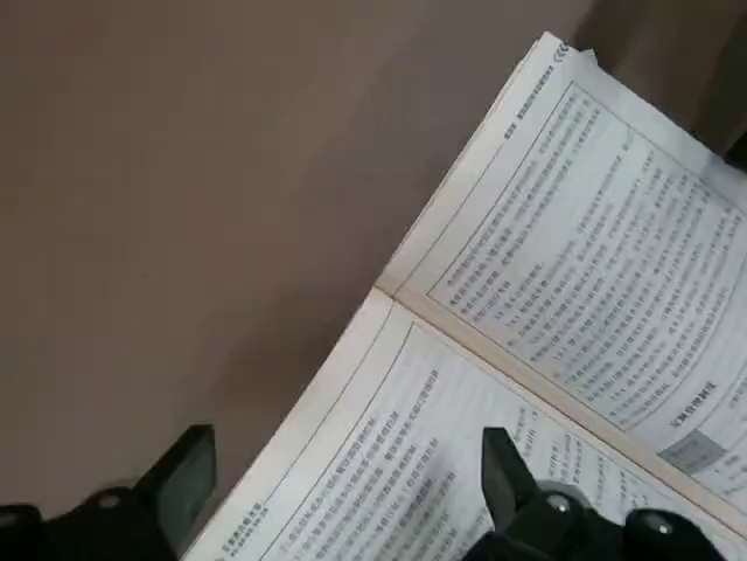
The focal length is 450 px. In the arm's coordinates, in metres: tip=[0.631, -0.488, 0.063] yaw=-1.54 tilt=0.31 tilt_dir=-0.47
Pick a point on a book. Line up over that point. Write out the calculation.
Book: pixel (558, 303)
Going straight down, the gripper lands at: (346, 423)
Error right in the image ~ 0.099 m
Error up in the image ~ 0.050 m
Image right, in the arm's axes = (cos(yaw), sin(yaw)) = (cos(-1.54), sin(-1.54)) = (0.031, -1.000)
Image up, in the arm's axes = (-sin(yaw), cos(yaw)) = (1.000, 0.031)
Move = error right * image right + error up * image up = 0.099 * (0.031, -1.000) + 0.050 * (1.000, 0.031) = (0.053, -0.097) m
New position = tip + move = (0.631, -0.488) + (0.053, -0.097) = (0.684, -0.585) m
Length of the move = sqrt(0.053**2 + (-0.097)**2) = 0.111 m
Lined up already (within 0.02 m)? 0.111 >= 0.02, so no
